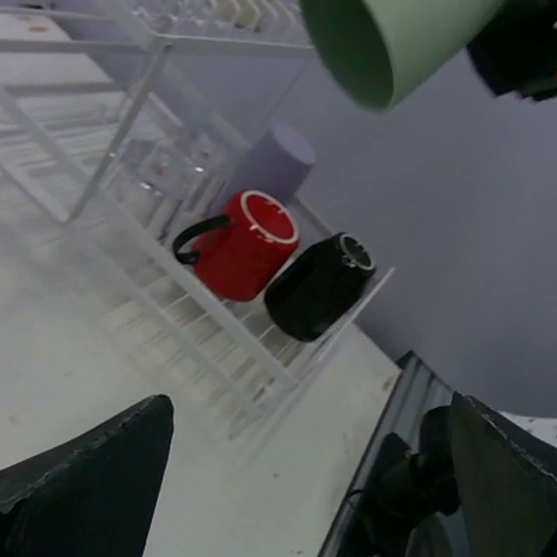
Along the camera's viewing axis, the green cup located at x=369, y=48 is 12 inches out.
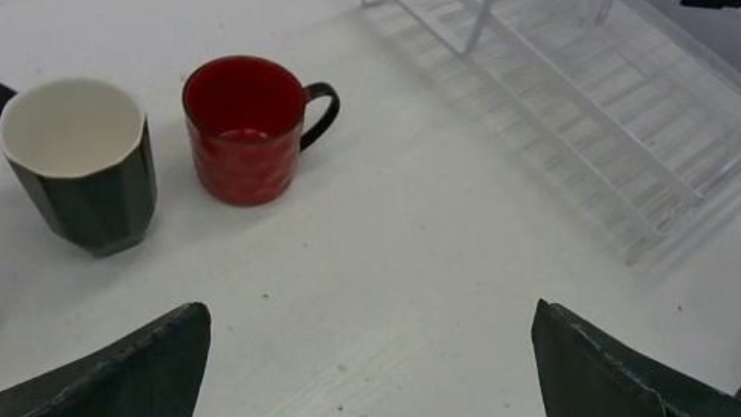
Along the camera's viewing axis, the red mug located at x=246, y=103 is 19 inches out.
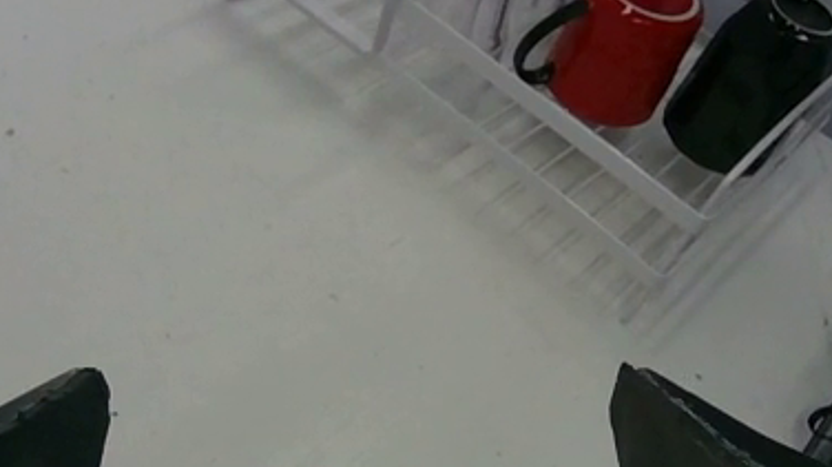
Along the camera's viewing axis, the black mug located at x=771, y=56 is 21 inches out.
